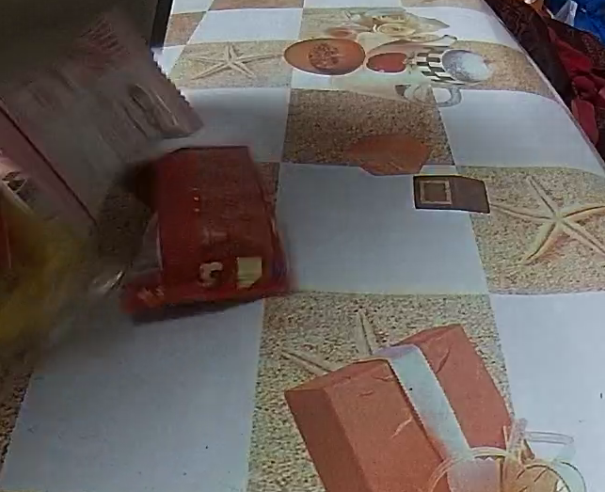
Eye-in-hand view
Input: Between the red packet near 212,226 and the point at 289,490, which is further from where the shot was taken?
Output: the red packet near 212,226
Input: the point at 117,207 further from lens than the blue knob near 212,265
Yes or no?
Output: not found
